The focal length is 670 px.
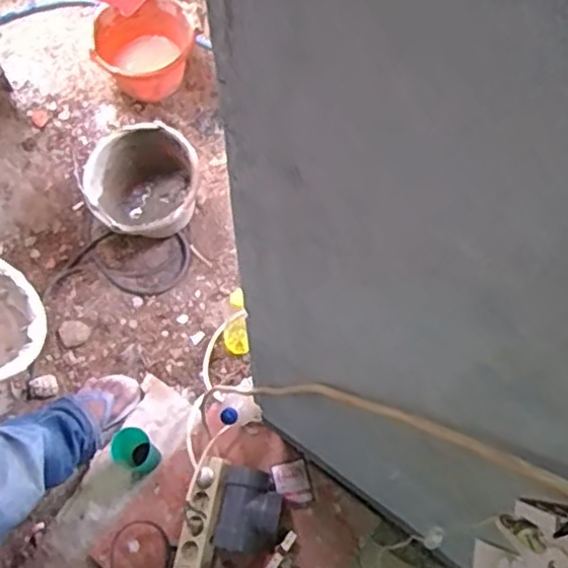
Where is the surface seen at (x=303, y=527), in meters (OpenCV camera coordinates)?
(0.036, 0.449, 1.229)

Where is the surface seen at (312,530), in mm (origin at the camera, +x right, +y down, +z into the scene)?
(53, 454, 1228)

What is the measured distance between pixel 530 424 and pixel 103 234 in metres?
1.219

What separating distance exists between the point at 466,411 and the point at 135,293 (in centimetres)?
110.2

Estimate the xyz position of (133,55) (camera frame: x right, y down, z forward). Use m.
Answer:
(-0.368, -0.559, 1.652)

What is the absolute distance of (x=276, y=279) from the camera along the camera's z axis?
1.645 ft

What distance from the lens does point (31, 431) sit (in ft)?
3.545

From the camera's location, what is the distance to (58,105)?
5.192 feet

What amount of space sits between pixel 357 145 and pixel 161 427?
1.117 m

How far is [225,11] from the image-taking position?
0.928 feet

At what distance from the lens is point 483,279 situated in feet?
1.055

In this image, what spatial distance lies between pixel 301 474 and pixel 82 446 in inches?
17.26

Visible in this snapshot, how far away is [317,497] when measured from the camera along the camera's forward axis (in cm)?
124.4

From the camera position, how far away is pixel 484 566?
1.828ft

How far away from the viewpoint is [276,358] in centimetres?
73.3

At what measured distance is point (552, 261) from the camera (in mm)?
274

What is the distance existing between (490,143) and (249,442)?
1110 millimetres

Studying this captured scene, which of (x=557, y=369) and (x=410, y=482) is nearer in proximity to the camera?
(x=557, y=369)

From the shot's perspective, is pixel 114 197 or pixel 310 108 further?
pixel 114 197

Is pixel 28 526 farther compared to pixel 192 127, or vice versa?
pixel 192 127

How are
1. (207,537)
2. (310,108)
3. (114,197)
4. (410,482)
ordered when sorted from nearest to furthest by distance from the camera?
(310,108) → (410,482) → (207,537) → (114,197)

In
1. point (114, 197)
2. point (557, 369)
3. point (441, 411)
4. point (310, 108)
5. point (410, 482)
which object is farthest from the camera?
point (114, 197)

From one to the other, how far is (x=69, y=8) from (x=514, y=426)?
1.619 m
